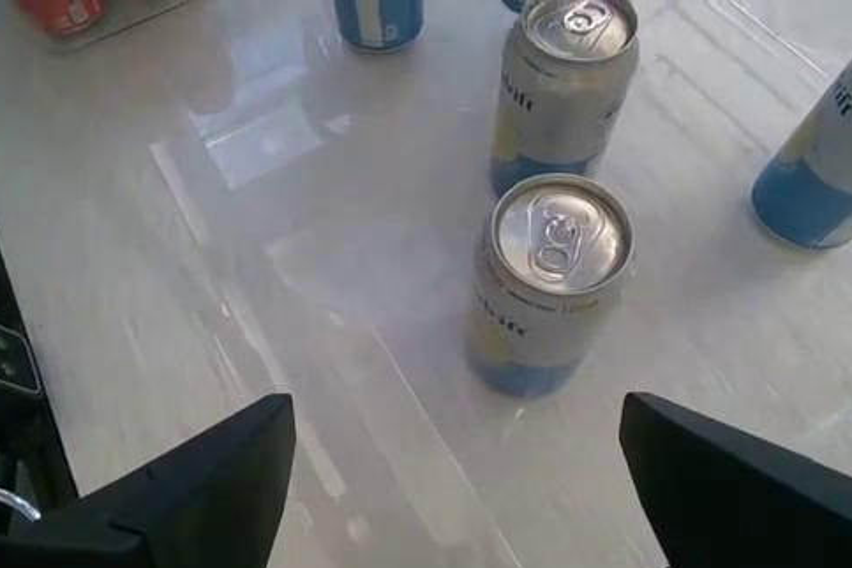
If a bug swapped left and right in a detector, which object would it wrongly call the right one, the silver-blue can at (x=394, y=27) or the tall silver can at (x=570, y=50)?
the silver-blue can
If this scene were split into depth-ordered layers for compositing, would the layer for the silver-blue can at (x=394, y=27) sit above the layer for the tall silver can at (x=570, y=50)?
no
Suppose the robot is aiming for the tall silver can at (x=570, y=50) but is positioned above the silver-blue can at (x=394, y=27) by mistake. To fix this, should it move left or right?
right
